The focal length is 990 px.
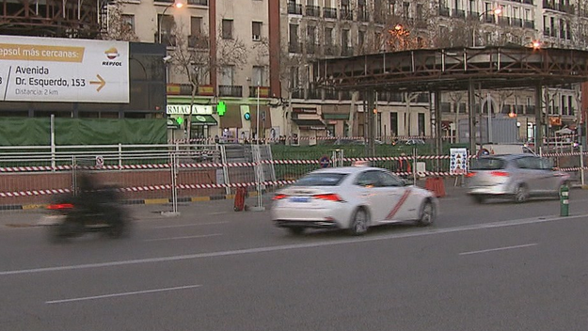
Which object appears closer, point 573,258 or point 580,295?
point 580,295

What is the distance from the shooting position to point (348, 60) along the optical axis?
46.9 metres

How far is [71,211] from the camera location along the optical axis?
756 inches

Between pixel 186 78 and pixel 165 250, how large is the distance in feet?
179

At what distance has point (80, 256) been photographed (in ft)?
55.8

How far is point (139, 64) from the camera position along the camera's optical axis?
3800 centimetres

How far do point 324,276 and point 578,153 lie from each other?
1304 inches

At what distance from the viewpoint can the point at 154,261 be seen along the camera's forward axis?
52.3ft

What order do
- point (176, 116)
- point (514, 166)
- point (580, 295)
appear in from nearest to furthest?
1. point (580, 295)
2. point (514, 166)
3. point (176, 116)

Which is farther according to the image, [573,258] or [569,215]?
[569,215]

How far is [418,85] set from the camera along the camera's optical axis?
49.8 meters

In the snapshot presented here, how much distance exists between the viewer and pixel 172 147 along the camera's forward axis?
32.4 meters

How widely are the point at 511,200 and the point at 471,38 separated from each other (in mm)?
44174

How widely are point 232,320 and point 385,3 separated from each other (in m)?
66.7

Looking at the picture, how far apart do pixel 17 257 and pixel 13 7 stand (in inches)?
970

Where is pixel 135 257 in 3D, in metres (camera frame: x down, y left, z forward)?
(1.54, 2.67, 16.72)

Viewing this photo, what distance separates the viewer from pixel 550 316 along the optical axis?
421 inches

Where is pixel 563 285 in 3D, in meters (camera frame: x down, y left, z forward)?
(1.54, -3.47, 12.96)

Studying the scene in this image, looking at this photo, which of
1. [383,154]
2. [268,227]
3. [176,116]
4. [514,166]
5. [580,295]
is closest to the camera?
[580,295]

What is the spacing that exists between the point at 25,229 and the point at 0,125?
34.4 ft

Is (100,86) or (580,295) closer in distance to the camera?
(580,295)

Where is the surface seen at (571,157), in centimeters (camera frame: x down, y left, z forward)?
(-37, -1220, 4384)

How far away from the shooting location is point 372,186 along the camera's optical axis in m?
20.7
